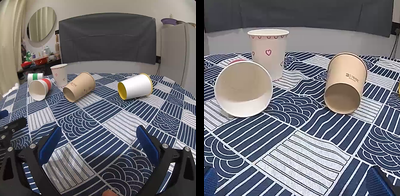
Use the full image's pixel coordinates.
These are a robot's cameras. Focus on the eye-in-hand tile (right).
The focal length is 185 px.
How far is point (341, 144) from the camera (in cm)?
20.2
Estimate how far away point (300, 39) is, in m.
1.00
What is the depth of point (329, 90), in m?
0.24
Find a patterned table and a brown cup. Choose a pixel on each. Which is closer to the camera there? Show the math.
Patterned table: pixel (291, 160), depth ≈ 18.1 cm
Brown cup: pixel (345, 82), depth ≈ 22.5 cm
Compare the depths: 18.1 < 22.5
Closer: patterned table
